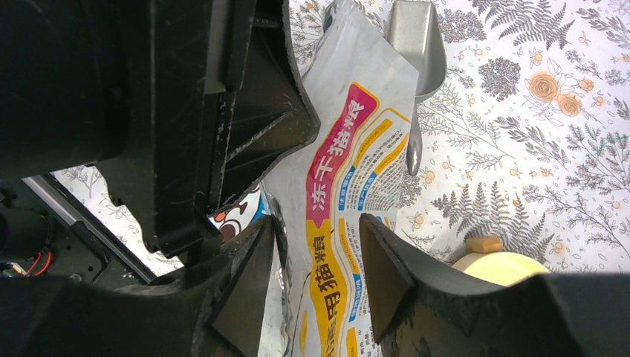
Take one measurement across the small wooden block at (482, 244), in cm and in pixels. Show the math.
Physical span ≈ 4.0 cm
Edges: (467, 247), (501, 242)
Span in the image = √((501 − 467)² + (247 − 242)²) = 34 px
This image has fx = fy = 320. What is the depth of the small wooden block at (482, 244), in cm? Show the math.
Depth = focal length × physical span ÷ span in the image = 320 × 4.0 ÷ 34 = 37.6 cm
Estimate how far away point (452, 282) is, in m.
0.072
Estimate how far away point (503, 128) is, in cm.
42.4
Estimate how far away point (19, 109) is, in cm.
5.2
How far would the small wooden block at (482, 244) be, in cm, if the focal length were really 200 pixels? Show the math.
Depth = focal length × physical span ÷ span in the image = 200 × 4.0 ÷ 34 = 23.5 cm
